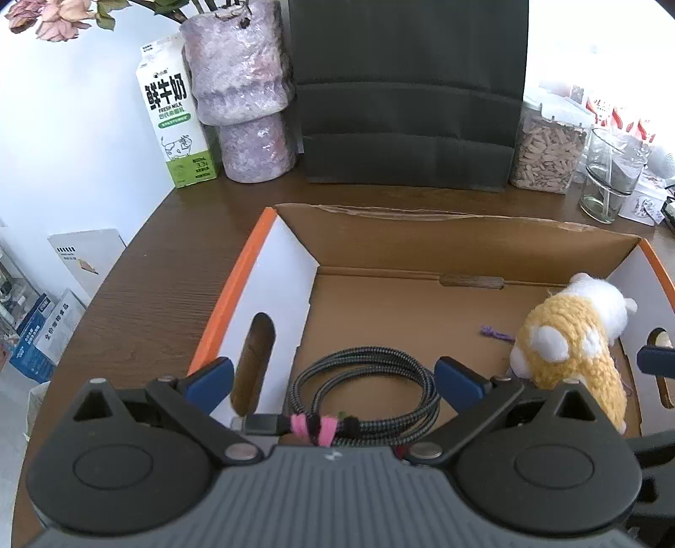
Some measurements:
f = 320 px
The surface at (x=158, y=316) has a depth from the camera of twenty-six centimetres.
Of the surface at (x=120, y=167) and the surface at (x=373, y=291), the camera is closer to the surface at (x=373, y=291).
The depth of the surface at (x=219, y=431) is seven centimetres.
The distance from the camera to the surface at (x=211, y=154) exceeds that to the surface at (x=550, y=511) by thirty-eight centimetres.
From where the picture was taken, the surface at (x=496, y=91) is about twenty-six centimetres away.
